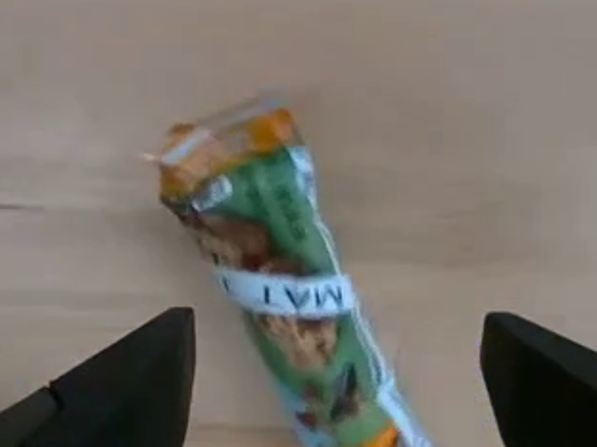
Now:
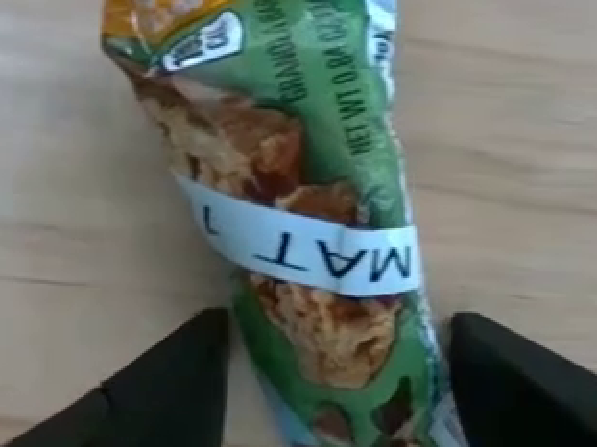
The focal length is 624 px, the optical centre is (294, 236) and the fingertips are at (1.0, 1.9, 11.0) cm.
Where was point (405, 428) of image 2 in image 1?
[356, 394]
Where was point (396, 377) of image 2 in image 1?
[341, 363]
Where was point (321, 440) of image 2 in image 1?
[309, 406]
